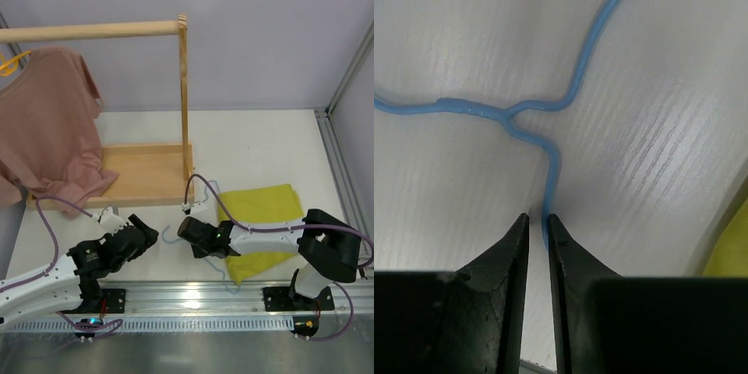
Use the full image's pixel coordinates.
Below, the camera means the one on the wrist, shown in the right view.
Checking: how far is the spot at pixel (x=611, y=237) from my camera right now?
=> 15.3 cm.
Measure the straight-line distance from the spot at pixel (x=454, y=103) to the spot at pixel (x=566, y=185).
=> 6.4 cm.
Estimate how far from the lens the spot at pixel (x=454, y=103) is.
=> 13.5 cm.
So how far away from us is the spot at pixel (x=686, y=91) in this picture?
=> 12.8 cm.
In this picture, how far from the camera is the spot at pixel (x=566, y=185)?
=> 14.5 cm.
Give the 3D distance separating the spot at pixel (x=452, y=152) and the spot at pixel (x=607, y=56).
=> 8.2 cm.
